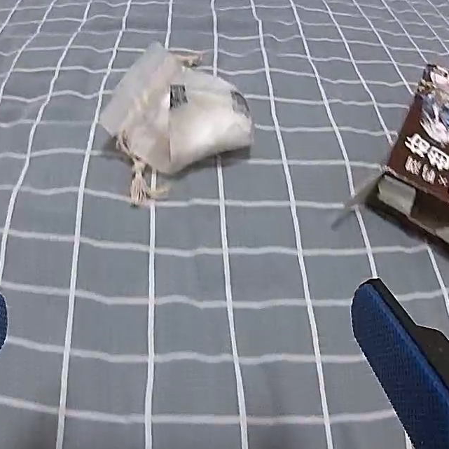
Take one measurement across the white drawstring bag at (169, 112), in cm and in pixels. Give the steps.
Actual size: about 9.6 cm
Edges: (116, 143), (225, 81)
Size in pixels = sqrt((225 - 116)^2 + (143 - 81)^2) = 125 px
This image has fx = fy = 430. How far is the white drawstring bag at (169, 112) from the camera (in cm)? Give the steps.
Distance from the camera = focal length * actual size / size in pixels = 430 * 9.6 / 125 = 33.0 cm
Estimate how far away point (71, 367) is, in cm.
21.5
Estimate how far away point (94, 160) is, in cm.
31.1
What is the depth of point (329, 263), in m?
0.263
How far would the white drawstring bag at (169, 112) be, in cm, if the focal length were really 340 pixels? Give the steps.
Distance from the camera = focal length * actual size / size in pixels = 340 * 9.6 / 125 = 26.1 cm
